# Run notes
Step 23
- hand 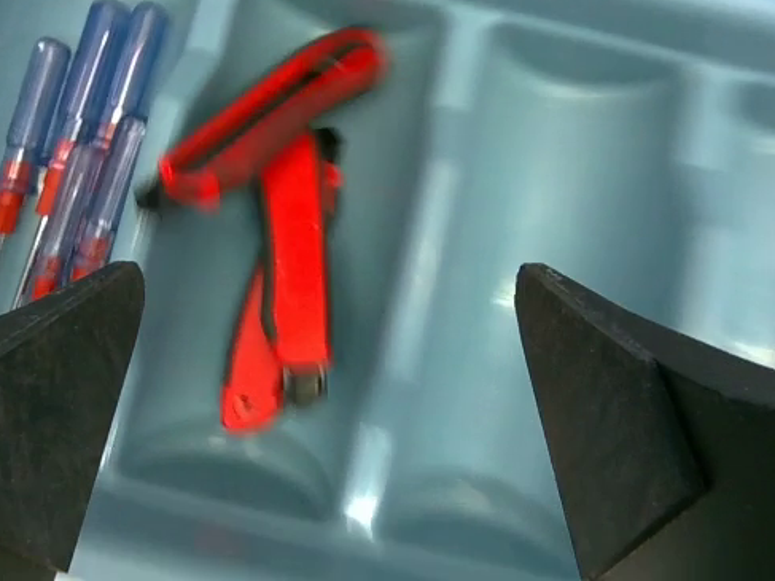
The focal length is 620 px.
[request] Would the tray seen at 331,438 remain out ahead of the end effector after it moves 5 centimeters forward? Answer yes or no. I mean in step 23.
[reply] No
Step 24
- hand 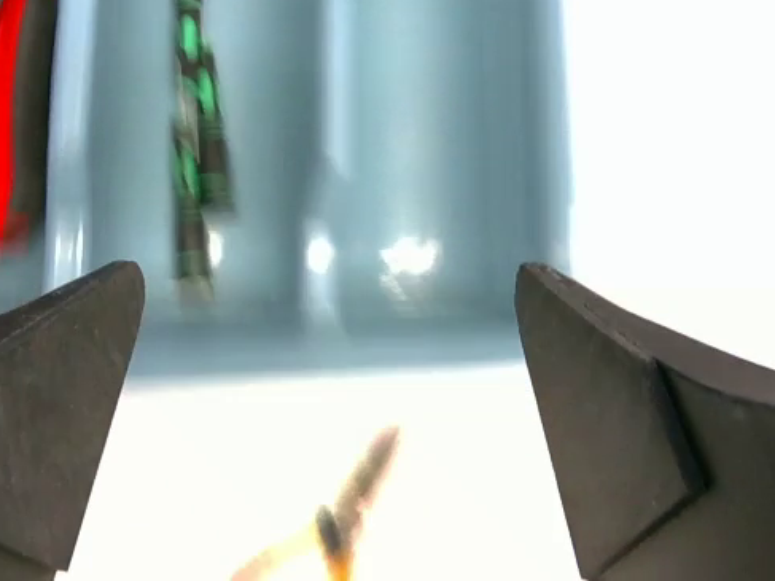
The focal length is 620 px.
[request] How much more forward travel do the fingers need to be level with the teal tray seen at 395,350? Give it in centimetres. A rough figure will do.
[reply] Approximately 5 centimeters
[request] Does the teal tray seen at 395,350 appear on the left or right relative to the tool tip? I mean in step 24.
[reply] Right
